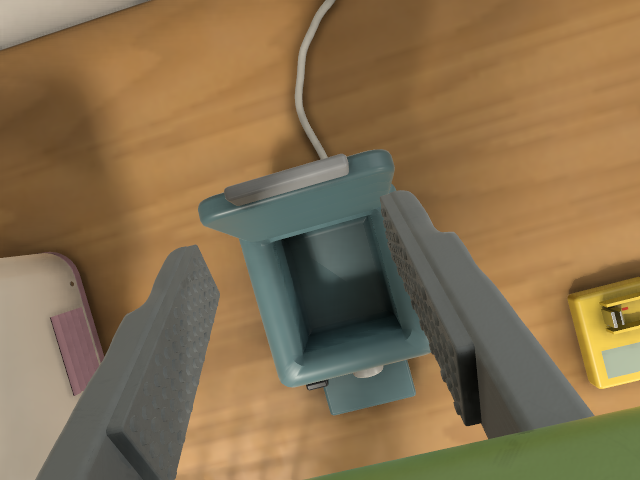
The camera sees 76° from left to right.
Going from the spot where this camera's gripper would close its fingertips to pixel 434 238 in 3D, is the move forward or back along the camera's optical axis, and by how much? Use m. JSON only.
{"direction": "back", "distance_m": 0.045}

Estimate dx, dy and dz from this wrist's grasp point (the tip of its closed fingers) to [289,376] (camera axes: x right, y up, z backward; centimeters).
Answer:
(-1.2, -9.2, -12.7)

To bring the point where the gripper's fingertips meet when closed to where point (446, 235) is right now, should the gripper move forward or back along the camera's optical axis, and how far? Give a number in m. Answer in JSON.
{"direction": "back", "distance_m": 0.045}

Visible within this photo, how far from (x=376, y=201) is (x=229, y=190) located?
0.320 ft

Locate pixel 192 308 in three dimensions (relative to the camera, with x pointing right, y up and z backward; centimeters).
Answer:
(-3.7, -2.0, -11.8)

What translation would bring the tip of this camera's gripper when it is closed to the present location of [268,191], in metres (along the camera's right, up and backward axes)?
(-0.012, 0.018, -0.015)

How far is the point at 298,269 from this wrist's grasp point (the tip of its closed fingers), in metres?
0.178

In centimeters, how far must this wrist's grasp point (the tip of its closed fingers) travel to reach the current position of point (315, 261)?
17.5

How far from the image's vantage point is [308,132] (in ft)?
1.071

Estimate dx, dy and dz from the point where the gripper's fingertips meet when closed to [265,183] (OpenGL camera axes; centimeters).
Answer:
(-1.2, 2.1, -1.2)

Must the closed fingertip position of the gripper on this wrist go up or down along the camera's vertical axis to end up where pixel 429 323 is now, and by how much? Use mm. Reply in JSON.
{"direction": "down", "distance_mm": 19}

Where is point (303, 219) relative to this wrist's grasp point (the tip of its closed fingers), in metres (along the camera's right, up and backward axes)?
(0.000, 0.010, -0.080)

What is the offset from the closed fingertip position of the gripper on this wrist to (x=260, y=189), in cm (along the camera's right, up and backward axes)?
(-1.4, 1.8, -1.2)

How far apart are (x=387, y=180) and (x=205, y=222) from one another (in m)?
0.083

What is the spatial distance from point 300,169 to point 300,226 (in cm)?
9.0

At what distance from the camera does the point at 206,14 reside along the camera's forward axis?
0.334m

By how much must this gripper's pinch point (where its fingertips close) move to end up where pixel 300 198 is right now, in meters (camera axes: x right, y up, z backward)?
(0.000, 0.017, -0.031)

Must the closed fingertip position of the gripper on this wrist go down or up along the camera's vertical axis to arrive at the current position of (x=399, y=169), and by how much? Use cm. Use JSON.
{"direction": "up", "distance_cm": 5.6}

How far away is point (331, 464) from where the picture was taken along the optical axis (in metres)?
0.347

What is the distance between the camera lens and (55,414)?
0.285 m
